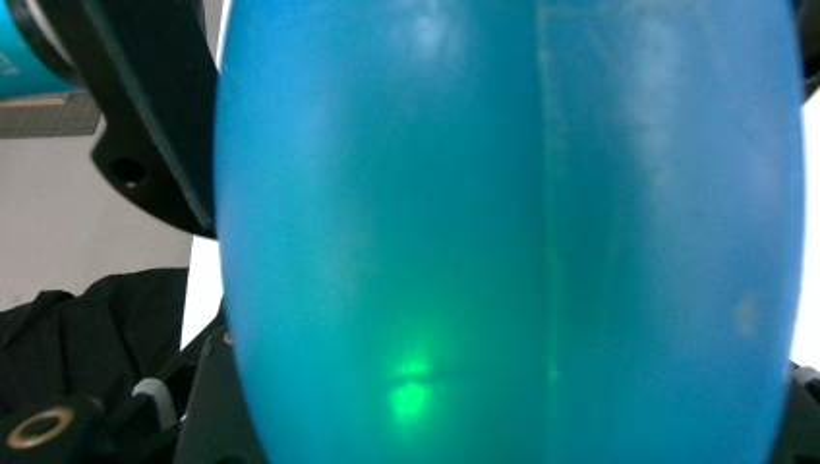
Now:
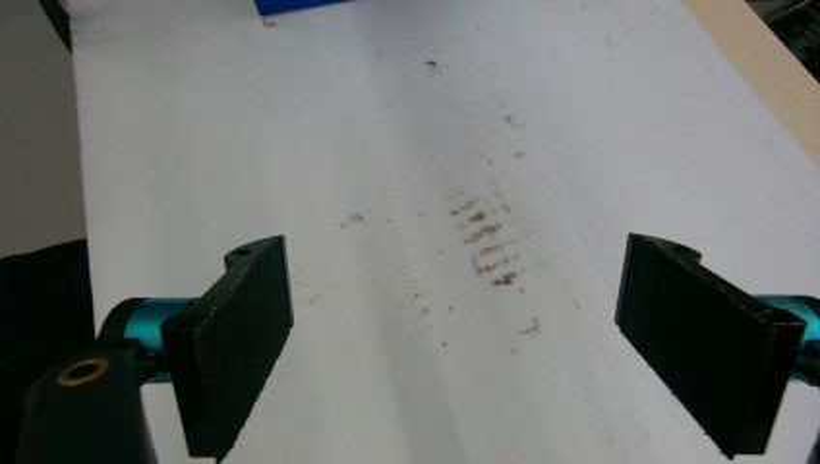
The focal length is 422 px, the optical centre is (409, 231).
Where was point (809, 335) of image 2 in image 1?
on the gripper
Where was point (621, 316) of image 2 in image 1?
on the gripper
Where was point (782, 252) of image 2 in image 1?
out of view
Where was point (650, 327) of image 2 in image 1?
on the gripper
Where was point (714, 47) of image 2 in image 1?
out of view
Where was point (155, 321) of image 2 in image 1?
on the gripper
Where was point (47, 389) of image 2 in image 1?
on the gripper
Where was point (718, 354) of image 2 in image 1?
on the gripper
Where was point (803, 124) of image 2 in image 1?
out of view
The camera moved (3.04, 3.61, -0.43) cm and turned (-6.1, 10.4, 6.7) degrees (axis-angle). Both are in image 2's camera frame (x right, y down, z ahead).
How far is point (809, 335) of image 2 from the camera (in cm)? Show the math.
Same point in image 1: it moves with the camera, so can't triangulate
Estimated depth ~ 7.2 cm
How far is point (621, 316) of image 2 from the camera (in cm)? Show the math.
Same point in image 1: it moves with the camera, so can't triangulate
Estimated depth ~ 10.6 cm
